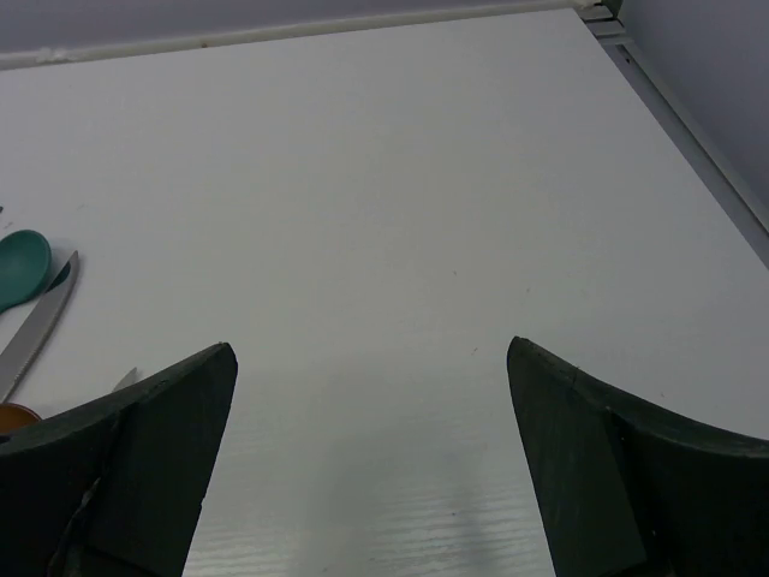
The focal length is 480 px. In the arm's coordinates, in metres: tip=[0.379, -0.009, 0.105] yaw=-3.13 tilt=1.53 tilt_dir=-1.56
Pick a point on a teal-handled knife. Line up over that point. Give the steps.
Teal-handled knife: at (36, 329)
Going straight down, the gripper lands at: (384, 446)
Error right in the image ≈ -0.189 m
Error up in the image ≈ 0.064 m
Image right, in the arm's axes = (cos(yaw), sin(yaw)) = (cos(-3.13), sin(-3.13)) = (-1.000, -0.012)
Image up, in the arm's axes = (-sin(yaw), cos(yaw)) = (0.012, -1.000)
Move = error right * image right + error up * image up = -0.189 * (-1.000, -0.012) + 0.064 * (0.012, -1.000) = (0.190, -0.062) m
Goal = tip + move = (0.379, -0.009) + (0.190, -0.062) = (0.569, -0.071) m
Distance to move = sqrt(0.190^2 + (-0.062)^2) = 0.200 m
Lined up already (within 0.02 m)? 0.200 >= 0.02, so no
